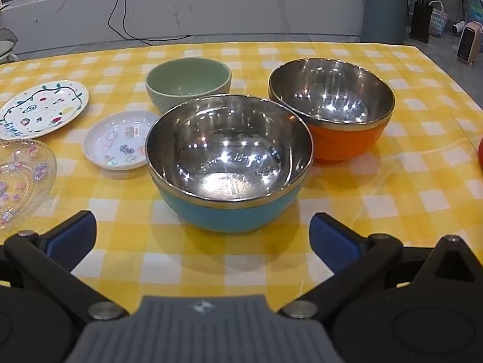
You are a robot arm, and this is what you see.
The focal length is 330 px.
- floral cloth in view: N
- orange bowl (x, y): (333,107)
